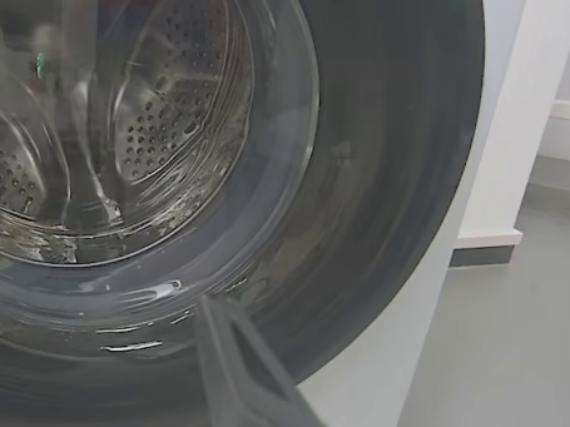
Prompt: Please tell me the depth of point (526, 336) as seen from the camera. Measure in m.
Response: 1.202

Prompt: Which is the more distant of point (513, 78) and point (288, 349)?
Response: point (513, 78)

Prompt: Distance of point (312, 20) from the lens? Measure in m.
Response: 0.414

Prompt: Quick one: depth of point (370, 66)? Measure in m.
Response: 0.430

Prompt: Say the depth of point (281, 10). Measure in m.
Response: 0.422

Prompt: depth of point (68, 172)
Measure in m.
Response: 0.449

